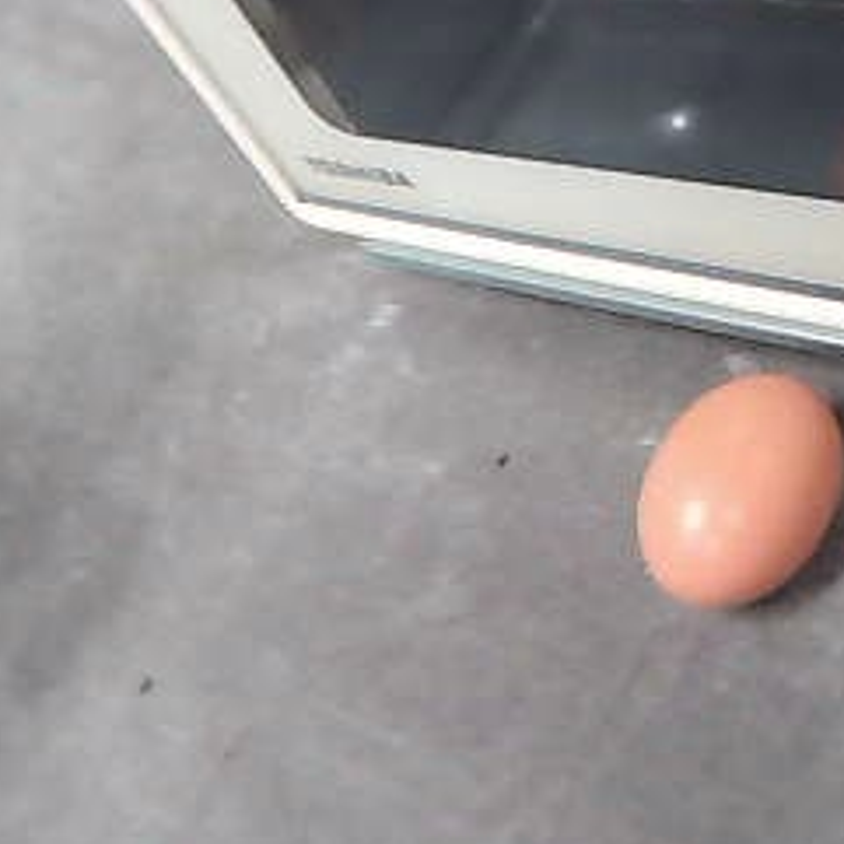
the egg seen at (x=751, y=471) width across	0.043 m
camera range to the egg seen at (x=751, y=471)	0.354 m
